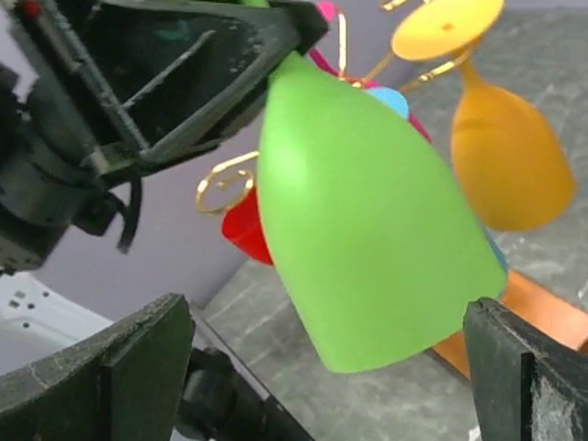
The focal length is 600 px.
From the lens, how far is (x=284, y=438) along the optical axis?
0.686 metres

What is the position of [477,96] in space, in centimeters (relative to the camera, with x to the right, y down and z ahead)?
(12.6, -8.5, 40.2)

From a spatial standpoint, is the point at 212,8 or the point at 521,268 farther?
the point at 521,268

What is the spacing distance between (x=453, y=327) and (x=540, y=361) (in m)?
0.114

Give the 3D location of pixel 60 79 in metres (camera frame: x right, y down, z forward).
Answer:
(-0.096, -0.058, 0.258)

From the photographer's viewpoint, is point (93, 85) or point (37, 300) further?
point (37, 300)

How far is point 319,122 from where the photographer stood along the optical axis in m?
0.211

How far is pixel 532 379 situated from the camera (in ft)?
0.289

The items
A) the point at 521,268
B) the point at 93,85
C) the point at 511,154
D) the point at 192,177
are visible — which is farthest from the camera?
the point at 192,177

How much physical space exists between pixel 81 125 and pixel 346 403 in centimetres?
50.5

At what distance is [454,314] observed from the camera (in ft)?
0.666

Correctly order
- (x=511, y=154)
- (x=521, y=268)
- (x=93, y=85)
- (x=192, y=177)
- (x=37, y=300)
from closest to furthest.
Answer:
(x=93, y=85) < (x=511, y=154) < (x=37, y=300) < (x=521, y=268) < (x=192, y=177)

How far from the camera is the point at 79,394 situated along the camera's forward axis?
89mm

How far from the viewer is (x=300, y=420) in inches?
27.41

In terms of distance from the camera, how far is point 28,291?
596 millimetres

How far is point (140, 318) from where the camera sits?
0.407ft

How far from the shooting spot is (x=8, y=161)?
0.326 meters

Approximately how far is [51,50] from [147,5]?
0.053 metres

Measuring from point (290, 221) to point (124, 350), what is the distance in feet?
0.376

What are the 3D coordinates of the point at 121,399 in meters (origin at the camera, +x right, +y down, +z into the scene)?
(-0.028, 0.030, 0.102)

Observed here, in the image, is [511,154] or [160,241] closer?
[511,154]

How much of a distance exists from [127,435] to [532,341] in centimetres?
7.2

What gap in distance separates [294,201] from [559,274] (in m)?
0.488
